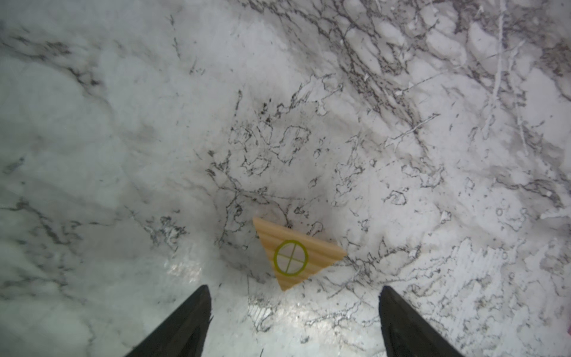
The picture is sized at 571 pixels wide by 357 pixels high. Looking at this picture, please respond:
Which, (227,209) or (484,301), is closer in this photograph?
(227,209)

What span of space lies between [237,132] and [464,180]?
156 millimetres

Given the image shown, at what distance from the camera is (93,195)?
10.3 cm

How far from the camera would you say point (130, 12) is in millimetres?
104

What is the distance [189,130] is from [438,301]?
0.192m

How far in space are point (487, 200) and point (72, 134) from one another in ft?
0.848

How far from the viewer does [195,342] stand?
81mm

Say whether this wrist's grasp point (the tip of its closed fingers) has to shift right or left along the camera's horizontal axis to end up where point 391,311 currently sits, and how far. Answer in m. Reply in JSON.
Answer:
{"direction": "right", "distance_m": 0.041}

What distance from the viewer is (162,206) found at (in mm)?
109

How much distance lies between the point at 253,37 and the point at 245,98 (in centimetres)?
3.3

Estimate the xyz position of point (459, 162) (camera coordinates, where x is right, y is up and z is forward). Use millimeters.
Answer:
(116, 14, 139)

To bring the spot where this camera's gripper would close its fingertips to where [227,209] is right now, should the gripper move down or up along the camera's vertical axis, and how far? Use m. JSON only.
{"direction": "up", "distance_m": 0.037}

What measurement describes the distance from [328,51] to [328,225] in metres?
0.101

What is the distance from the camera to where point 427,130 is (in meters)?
0.135

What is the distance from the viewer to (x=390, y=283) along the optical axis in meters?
0.132

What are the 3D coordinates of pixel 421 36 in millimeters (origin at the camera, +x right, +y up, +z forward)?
(85, 92, 133)

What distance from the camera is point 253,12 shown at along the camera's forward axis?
115 millimetres

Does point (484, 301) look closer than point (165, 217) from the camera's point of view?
No

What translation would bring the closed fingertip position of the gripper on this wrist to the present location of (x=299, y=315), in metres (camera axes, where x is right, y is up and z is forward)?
(0.004, -0.025, 0.029)

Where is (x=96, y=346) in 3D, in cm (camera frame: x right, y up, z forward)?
(-10.5, -8.0, 10.5)

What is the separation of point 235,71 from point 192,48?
25 millimetres

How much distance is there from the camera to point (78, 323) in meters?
0.103

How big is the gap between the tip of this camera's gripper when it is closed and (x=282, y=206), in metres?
0.046

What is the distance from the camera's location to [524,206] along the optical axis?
0.150m
